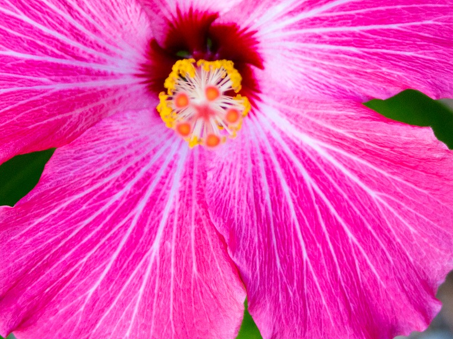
The longest visible dimension of the dark red flower throat at <203, 46> is 1 inch.
The camera sees the hibiscus flower at <201, 80> at a depth of 10 inches.
